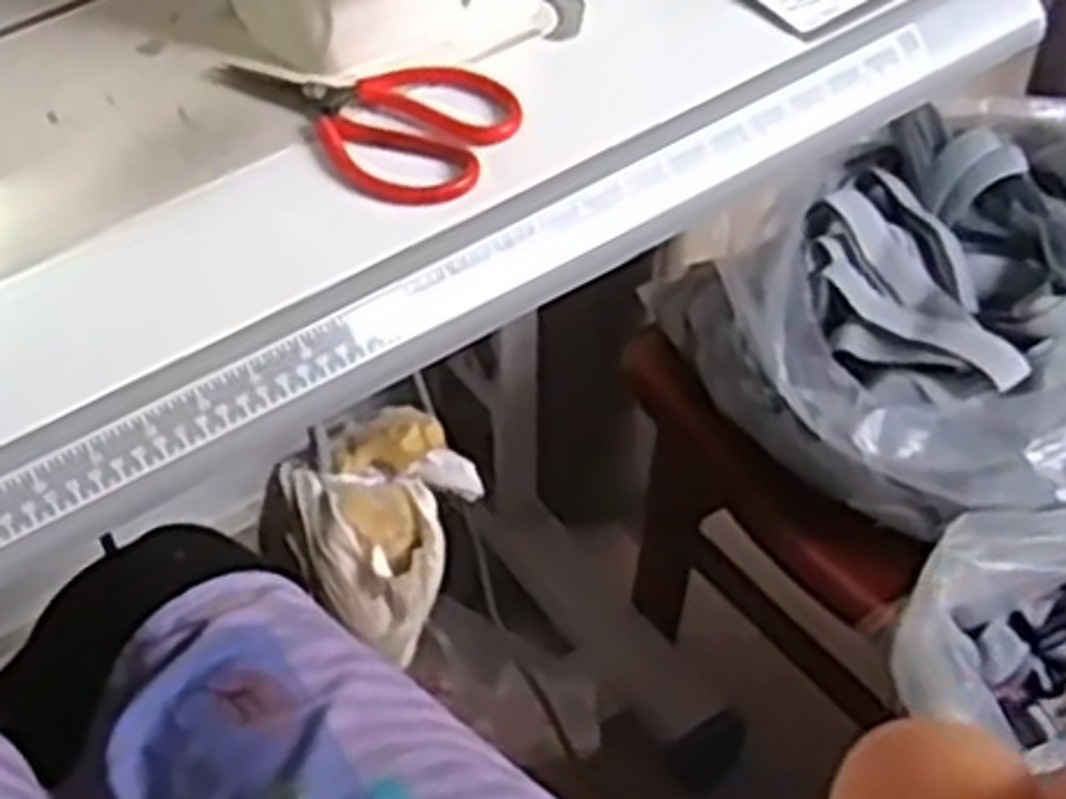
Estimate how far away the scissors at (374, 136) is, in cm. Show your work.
Edges: (233, 83), (511, 89)
Actual size parallel to the image plane ≈ 13.8 cm
Size in pixels = √((511 - 233)² + (89 - 83)²) = 278 px
Focal length ≈ 1430 px
Distance from the camera = focal length × actual size / size in pixels = 1430 × 13.8 / 278 = 71.0 cm
